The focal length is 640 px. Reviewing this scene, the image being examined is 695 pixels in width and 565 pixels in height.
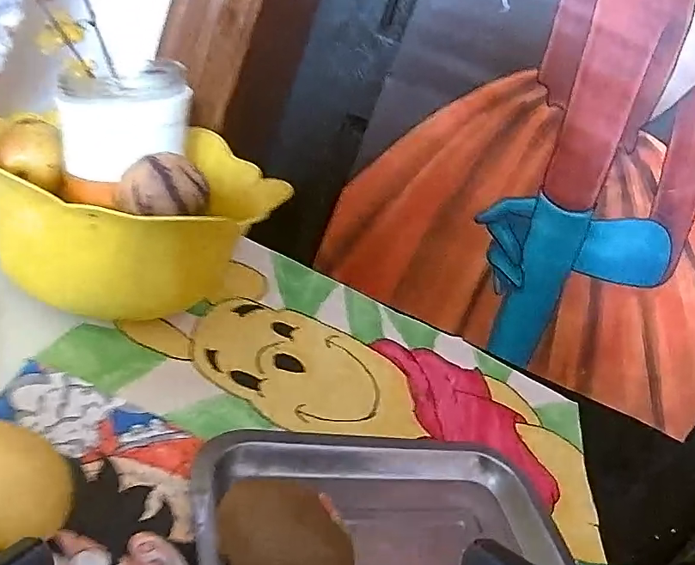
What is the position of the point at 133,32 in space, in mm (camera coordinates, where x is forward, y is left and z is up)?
(505, 176, 225)

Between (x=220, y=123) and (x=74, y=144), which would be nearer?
(x=74, y=144)

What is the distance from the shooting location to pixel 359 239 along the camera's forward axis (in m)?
0.787

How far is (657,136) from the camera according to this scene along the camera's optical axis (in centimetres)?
69.3

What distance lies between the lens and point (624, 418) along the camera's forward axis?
0.832m

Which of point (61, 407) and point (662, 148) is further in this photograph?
point (662, 148)

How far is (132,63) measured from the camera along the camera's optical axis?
0.383 meters

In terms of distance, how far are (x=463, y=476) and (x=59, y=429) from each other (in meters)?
0.237

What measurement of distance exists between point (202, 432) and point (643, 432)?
0.727 meters

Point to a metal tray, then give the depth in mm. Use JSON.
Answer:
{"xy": [433, 533], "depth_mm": 326}

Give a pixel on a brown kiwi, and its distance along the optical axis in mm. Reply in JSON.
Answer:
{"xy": [284, 543], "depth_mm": 241}

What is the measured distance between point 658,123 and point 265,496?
2.170 feet

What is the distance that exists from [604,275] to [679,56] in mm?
294

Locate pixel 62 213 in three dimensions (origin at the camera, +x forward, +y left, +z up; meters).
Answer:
(0.321, 0.152, 0.042)

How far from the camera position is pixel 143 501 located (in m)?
0.279

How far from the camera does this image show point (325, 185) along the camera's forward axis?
0.767 meters

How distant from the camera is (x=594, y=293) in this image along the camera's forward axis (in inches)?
30.44

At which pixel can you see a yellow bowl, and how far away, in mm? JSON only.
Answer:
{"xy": [106, 258], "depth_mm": 346}

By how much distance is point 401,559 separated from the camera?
302 millimetres

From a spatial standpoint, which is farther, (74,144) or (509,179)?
(509,179)
